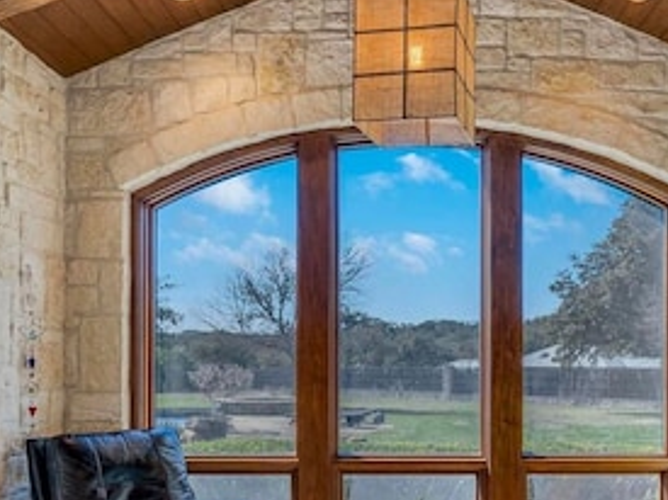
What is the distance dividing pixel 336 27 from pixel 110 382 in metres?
2.36

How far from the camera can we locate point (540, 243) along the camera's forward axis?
464cm

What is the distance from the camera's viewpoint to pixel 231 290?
4777 millimetres

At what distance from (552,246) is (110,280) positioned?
99.3 inches

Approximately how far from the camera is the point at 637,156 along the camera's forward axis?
14.8 feet

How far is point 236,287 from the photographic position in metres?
4.77

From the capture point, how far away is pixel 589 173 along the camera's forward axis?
4.71 m

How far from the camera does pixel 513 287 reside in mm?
4543

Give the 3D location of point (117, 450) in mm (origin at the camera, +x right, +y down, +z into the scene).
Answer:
(-1056, 996, 3982)

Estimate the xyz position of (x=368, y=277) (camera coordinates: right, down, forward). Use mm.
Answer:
(207, 175, 4719)

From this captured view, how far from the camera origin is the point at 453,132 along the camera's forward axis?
3280 millimetres

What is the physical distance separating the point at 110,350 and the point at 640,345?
9.94 ft

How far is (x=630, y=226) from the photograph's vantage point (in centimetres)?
465

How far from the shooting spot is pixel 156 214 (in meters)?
4.93

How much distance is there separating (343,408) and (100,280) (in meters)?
1.54

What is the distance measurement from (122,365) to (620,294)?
2.88 metres

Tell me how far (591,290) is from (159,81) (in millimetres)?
2741

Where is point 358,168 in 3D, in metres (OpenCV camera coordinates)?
(0.16, -0.46, 4.82)
